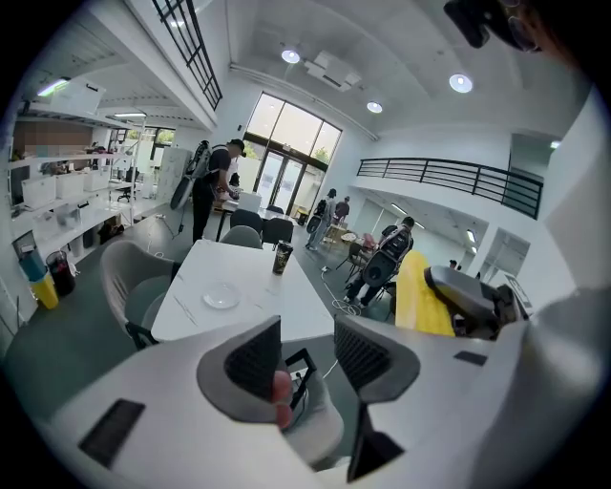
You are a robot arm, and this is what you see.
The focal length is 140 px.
Input: Determine whether the corn cob at (420, 293) is positioned farther from the camera than the plate at (220, 297). (Y/N)
Output: N
Input: Determine whether pixel (305, 161) is positioned farther from the camera than pixel (214, 308). (Y/N)
Output: Y
Input: I need to know: is pixel (406, 206) over 1.9 meters from the camera? (Y/N)
Output: Y
Input: If I drew a straight line from the corn cob at (420, 293) to pixel (406, 206), how long would it be? Tell me briefly.
Output: The direct distance between the corn cob at (420, 293) and pixel (406, 206) works out to 5.69 meters.
Input: Please give distance of pixel (417, 234) from the plate at (220, 297). Tell me briefly.
Output: Going straight from pixel (417, 234) to the plate at (220, 297) covers 6.94 meters.
Input: i need the depth for pixel (417, 234)
Tell me briefly.
Output: The range from the camera to pixel (417, 234) is 5.23 meters.
Input: Is it the case that pixel (297, 141) is closer to the camera than pixel (323, 175)? (Y/N)
Output: Y
